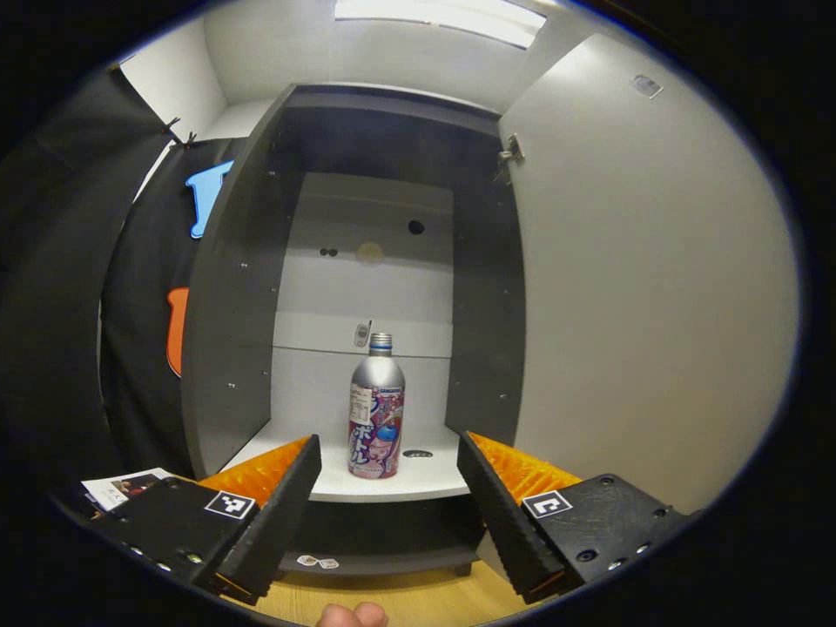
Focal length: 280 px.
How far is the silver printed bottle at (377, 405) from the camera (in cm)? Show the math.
True span ≈ 5.5 cm
Edges: (350, 404), (402, 407)
Apparent span = √((402 - 350)² + (407 - 404)²) = 52 px
Depth = focal length × true span / apparent span = 280 × 5.5 / 52 = 29.6 cm
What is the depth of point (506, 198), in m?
0.346
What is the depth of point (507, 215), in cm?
34.7
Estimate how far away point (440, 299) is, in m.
0.556
